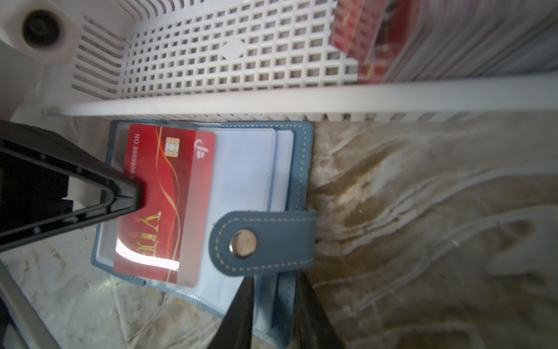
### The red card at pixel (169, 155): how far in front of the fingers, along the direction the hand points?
51 mm

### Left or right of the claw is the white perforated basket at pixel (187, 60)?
Left

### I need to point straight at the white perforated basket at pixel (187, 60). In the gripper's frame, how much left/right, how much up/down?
60 mm left, then 92 mm up

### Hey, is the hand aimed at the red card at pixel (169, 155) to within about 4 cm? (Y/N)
N

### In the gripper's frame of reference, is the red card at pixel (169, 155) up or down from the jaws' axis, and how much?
42 mm up

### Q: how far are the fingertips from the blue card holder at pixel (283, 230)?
34 mm

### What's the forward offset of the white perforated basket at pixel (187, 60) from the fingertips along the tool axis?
96 mm

